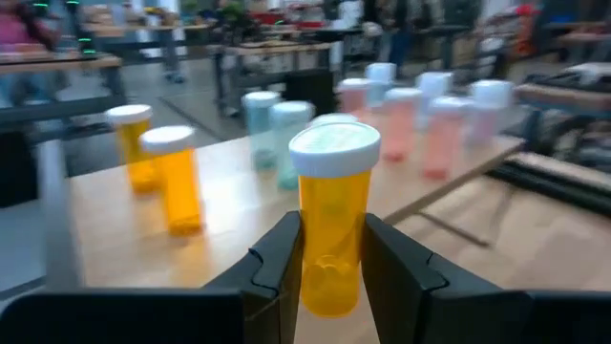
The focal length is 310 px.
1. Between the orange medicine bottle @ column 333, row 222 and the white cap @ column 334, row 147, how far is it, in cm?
2.3 cm
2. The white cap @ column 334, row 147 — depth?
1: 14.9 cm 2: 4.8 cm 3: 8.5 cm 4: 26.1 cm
3: 8.5 cm
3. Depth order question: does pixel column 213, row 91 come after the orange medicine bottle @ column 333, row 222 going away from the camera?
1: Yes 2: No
1: Yes
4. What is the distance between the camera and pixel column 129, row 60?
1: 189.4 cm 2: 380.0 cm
2: 380.0 cm
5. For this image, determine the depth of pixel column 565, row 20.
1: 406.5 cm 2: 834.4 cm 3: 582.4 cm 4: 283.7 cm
1: 406.5 cm
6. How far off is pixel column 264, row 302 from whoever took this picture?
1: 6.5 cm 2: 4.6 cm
2: 4.6 cm
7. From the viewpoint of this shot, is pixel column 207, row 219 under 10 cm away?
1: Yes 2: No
2: No
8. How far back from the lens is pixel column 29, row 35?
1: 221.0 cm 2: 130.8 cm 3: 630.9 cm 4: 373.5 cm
1: 221.0 cm
